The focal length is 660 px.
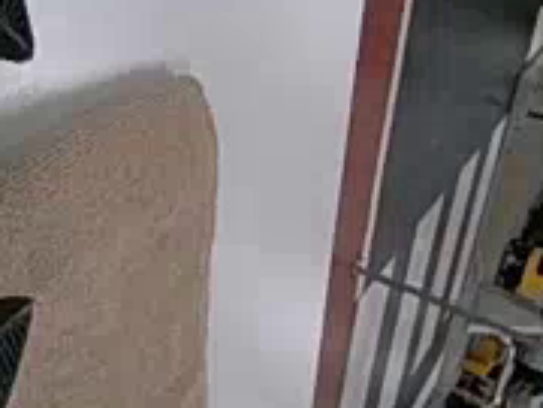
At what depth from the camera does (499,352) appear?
8618 mm

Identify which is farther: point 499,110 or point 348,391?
point 499,110

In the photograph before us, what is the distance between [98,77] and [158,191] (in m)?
0.06

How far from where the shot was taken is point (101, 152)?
0.887 feet

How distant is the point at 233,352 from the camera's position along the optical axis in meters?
0.50

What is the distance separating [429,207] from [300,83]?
4506 mm

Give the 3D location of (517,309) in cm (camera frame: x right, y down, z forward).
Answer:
(275.9, 118.4, 736.3)

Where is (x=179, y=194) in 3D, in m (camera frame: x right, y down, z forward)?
(-0.045, -0.005, 0.320)

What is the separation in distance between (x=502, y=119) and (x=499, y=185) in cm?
104.4

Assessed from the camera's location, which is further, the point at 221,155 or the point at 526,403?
the point at 526,403

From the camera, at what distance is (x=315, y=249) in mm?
570

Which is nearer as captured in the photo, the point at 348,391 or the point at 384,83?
the point at 384,83

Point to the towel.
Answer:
(116, 258)

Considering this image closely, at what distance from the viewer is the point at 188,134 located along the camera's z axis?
1.024 ft

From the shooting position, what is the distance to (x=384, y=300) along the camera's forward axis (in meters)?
4.46

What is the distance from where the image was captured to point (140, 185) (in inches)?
11.55

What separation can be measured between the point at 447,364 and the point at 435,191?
392.1cm

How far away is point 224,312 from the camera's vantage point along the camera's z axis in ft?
1.52
